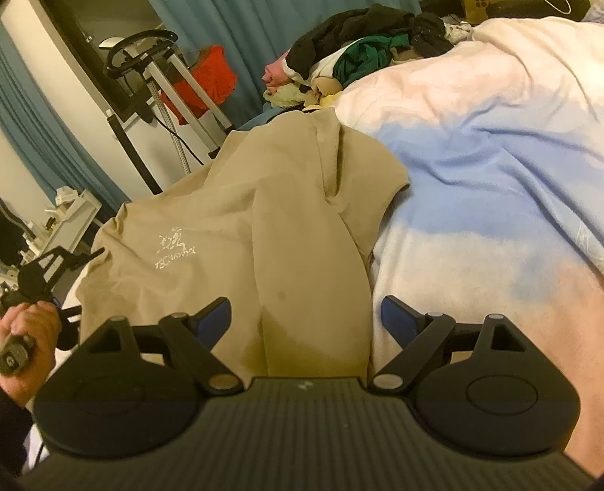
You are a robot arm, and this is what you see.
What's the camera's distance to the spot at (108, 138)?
129.5 cm
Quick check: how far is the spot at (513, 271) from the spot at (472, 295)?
3.0 cm
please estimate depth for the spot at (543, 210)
13.6 cm
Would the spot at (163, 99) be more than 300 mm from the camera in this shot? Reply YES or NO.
YES
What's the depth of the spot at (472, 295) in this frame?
13.3 cm
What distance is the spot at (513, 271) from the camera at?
12.7 cm
